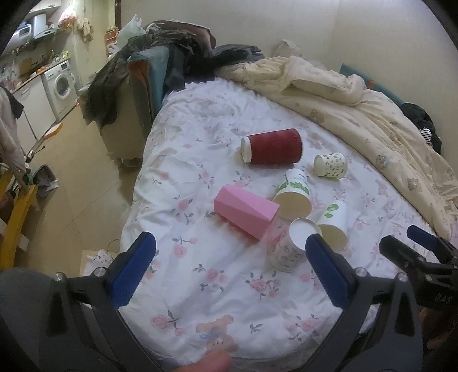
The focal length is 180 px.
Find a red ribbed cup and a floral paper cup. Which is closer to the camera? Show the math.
Red ribbed cup: pixel (271, 150), depth ≈ 36.7 cm
Floral paper cup: pixel (288, 246), depth ≈ 21.5 cm
Depths: 21.5 < 36.7
Closer: floral paper cup
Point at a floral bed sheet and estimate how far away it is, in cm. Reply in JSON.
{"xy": [200, 274], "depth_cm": 21.8}
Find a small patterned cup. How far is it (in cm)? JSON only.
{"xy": [329, 166], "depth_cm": 37.2}
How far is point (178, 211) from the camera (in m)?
0.283
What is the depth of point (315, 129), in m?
0.536
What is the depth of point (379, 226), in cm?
30.0
